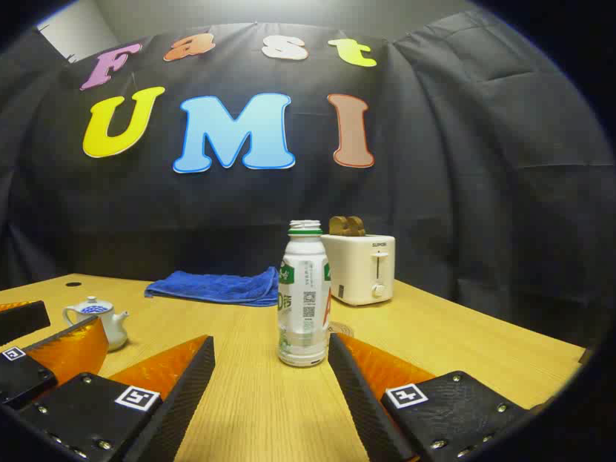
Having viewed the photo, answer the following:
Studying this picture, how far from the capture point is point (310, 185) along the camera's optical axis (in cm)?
66.8

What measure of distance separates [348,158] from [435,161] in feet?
1.06

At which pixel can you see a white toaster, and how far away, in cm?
(362, 268), 46.7 cm

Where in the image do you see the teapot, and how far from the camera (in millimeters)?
(114, 332), 204 millimeters

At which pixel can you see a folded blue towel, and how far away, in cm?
(213, 288), 50.0 cm

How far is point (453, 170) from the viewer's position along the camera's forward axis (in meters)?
0.67

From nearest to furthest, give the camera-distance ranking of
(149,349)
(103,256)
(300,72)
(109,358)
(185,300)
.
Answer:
(109,358), (149,349), (185,300), (103,256), (300,72)

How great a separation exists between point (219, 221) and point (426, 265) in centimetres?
66.8

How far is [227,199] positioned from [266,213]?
4.56 inches

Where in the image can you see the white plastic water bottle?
[304, 298]

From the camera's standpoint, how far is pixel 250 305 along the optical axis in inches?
18.70

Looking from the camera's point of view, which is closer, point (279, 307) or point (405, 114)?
point (279, 307)

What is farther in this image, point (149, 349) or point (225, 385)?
point (149, 349)

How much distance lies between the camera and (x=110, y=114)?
516 millimetres

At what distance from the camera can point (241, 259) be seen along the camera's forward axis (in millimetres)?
642

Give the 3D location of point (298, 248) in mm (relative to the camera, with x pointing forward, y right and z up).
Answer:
(250, -10, -21)

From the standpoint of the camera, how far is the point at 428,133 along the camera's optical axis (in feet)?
2.33

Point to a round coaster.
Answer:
[343, 328]

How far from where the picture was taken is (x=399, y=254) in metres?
0.73

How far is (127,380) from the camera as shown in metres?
0.06

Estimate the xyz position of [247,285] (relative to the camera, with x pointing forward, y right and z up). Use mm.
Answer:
(540, -142, -149)

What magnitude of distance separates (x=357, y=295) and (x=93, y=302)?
476 mm
